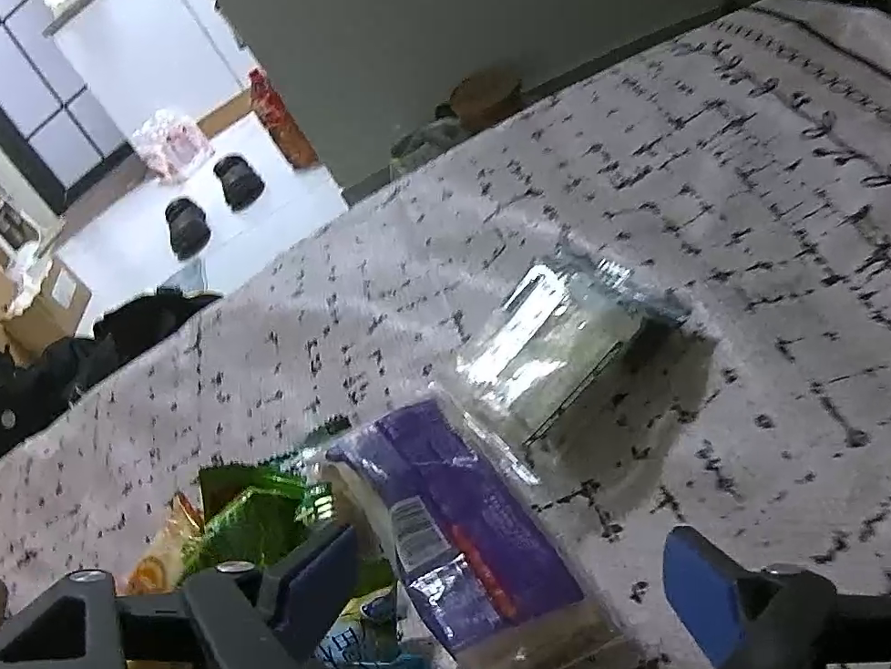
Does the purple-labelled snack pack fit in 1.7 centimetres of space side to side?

no

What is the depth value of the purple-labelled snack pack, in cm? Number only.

18.7

